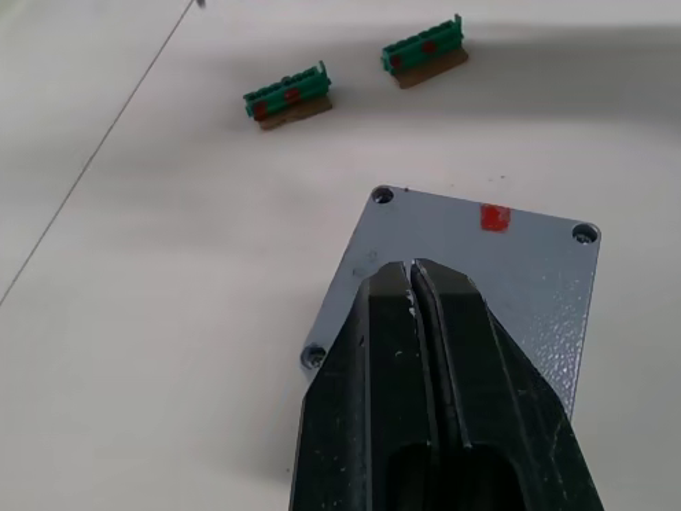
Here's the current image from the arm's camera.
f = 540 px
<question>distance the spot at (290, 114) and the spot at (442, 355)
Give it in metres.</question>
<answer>roughly 0.240 metres</answer>
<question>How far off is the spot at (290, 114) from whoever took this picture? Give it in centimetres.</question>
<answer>roughly 28.7 centimetres</answer>
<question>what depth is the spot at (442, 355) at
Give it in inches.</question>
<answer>roughly 2.6 inches</answer>
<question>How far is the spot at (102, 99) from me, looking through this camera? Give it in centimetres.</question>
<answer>roughly 31.5 centimetres</answer>
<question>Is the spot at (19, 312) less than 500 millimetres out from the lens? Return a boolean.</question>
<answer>true</answer>
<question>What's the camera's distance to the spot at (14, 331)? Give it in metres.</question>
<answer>roughly 0.237 metres</answer>
